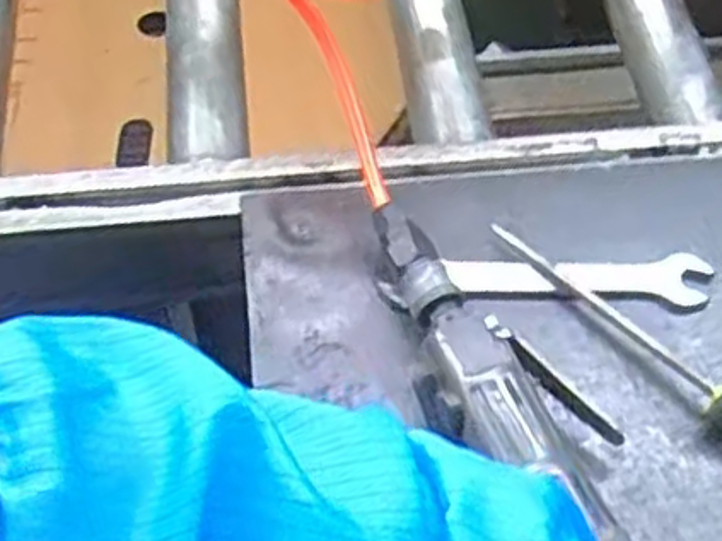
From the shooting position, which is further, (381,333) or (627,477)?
(381,333)

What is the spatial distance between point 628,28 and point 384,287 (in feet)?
0.926

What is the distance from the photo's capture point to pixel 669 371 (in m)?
0.490

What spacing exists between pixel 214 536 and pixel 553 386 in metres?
0.252

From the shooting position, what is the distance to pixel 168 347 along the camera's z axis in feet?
0.878

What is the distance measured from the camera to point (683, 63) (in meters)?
0.646

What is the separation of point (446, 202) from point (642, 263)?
0.342 ft

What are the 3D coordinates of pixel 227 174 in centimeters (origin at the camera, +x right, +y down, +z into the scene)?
(-7.3, -5.3, 57.1)

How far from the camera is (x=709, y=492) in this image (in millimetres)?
451

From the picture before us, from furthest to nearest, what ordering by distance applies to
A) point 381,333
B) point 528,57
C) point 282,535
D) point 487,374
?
point 528,57 → point 381,333 → point 487,374 → point 282,535

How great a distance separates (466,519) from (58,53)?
711mm

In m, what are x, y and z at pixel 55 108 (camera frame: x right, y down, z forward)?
(-0.253, -0.134, 0.861)

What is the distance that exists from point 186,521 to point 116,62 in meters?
0.698

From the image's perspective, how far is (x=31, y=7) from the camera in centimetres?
86.1

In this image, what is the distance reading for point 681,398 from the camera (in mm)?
481

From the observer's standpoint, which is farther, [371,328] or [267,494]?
[371,328]

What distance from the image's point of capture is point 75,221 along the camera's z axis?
552 millimetres

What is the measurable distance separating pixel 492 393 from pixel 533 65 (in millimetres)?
621

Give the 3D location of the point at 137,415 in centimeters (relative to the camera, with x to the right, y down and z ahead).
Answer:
(-5.4, 3.5, 25.3)

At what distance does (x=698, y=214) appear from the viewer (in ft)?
1.788

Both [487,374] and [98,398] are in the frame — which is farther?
[487,374]

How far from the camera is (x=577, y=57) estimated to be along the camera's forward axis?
998 mm

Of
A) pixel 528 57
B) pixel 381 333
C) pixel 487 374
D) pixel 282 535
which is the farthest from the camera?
pixel 528 57
